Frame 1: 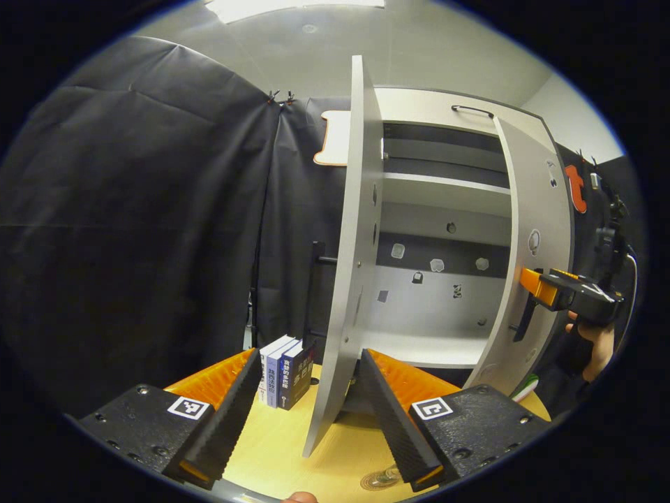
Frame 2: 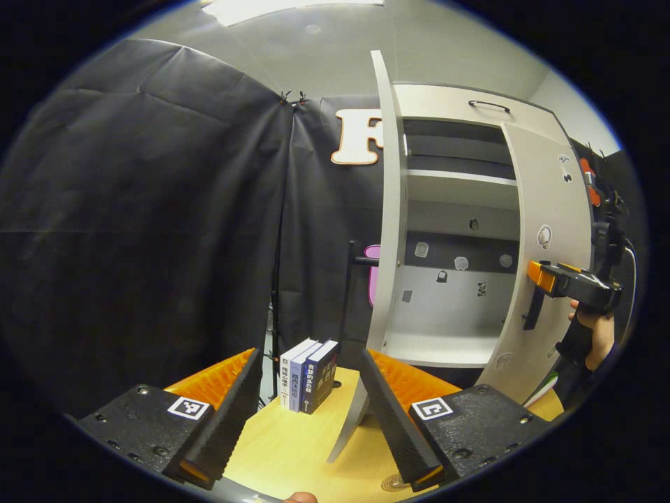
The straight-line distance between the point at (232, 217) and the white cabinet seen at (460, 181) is 596 mm.
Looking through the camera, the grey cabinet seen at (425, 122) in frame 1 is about 407 mm away.
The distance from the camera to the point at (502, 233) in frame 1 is 594 mm.
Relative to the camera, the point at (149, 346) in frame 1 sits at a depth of 378 mm.
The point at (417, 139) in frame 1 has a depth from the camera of 498 mm.
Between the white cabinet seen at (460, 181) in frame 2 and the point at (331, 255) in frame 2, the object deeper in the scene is the point at (331, 255) in frame 2.
